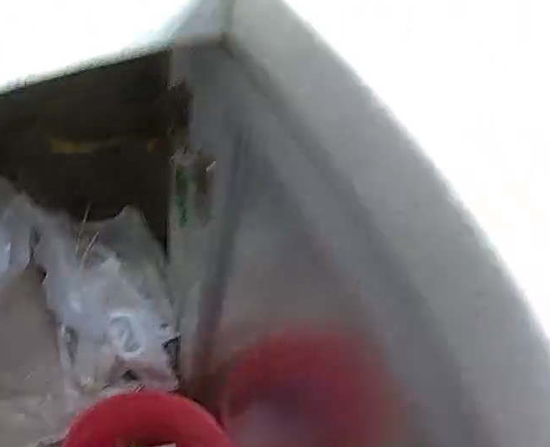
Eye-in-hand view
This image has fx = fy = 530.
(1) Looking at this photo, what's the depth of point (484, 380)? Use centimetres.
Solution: ~14.7 cm.
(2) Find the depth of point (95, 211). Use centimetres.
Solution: ~59.0 cm.
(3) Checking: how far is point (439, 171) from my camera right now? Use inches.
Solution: ~5.7 in.
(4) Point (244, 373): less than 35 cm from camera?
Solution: No.
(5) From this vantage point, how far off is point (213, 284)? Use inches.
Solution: ~17.9 in.
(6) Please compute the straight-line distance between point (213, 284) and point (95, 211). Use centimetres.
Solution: ~21.9 cm.
